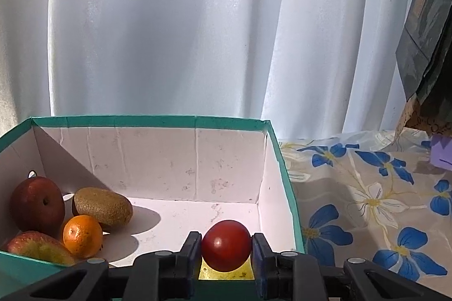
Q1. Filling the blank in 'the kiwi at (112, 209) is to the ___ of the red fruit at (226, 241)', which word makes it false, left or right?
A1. right

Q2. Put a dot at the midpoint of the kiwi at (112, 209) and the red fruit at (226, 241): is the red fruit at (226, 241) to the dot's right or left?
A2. right

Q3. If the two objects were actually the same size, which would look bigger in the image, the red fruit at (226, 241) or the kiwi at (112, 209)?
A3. the red fruit

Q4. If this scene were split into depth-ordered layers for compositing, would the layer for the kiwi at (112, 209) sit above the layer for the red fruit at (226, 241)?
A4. no

